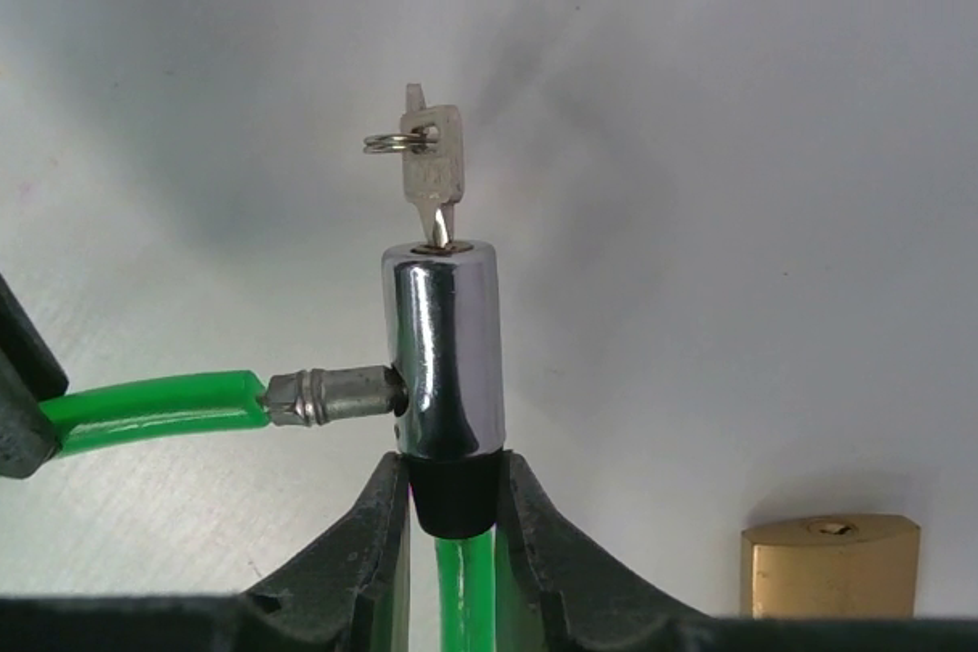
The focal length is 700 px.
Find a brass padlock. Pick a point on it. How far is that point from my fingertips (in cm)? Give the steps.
Where the fingertips would meet: at (456, 465), depth: about 14.9 cm
Brass padlock: at (830, 567), depth: about 19.0 cm
Forward = object depth - fingertip depth = 19.0 - 14.9 = 4.1 cm
Right of the fingertips: about 10.3 cm
Down from the fingertips: about 3.3 cm
Distance = sqrt(forward^2 + right^2 + down^2) = sqrt(4.1^2 + 10.3^2 + 3.3^2) = 11.6 cm
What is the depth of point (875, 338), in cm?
19.2
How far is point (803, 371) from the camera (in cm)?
19.3
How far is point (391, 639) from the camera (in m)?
0.068
